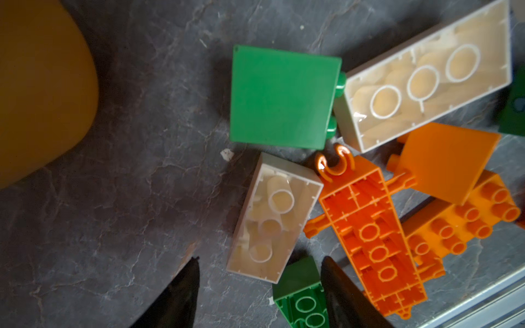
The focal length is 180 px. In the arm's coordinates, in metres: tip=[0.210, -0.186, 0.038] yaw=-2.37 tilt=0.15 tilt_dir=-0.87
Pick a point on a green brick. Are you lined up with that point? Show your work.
Green brick: at (301, 286)
Where the gripper would land: (260, 254)
Offset right in the image ≈ 0.025 m
Offset up in the image ≈ -0.024 m
Image right, in the arm's axes = (cos(yaw), sin(yaw)) = (cos(-2.37), sin(-2.37)) = (-0.717, -0.697)
Image up, in the arm's axes = (-sin(yaw), cos(yaw)) = (0.697, -0.717)
Move = offset right × image right + offset up × image up = 0.025 × (-0.717, -0.697) + (-0.024) × (0.697, -0.717) = (-0.035, 0.000) m
New position = tip + move = (0.210, -0.186) + (-0.035, 0.000) = (0.175, -0.186) m
Distance to move = √((-0.035)² + 0.000²) = 0.035 m
Lined up (within 0.02 m)? 0.035 ≥ 0.02, so no
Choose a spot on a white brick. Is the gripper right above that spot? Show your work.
White brick: at (274, 215)
Where the gripper would land: (260, 254)
Offset right in the image ≈ 0.007 m
Offset up in the image ≈ 0.025 m
Image right, in the arm's axes = (cos(yaw), sin(yaw)) = (cos(-2.37), sin(-2.37)) = (-0.717, -0.697)
Image up, in the arm's axes = (-sin(yaw), cos(yaw)) = (0.697, -0.717)
Move = offset right × image right + offset up × image up = 0.007 × (-0.717, -0.697) + 0.025 × (0.697, -0.717) = (0.012, -0.023) m
New position = tip + move = (0.210, -0.186) + (0.012, -0.023) = (0.222, -0.209) m
Distance to move = √(0.012² + (-0.023)²) = 0.026 m
Lined up (within 0.02 m)? 0.026 ≥ 0.02, so no
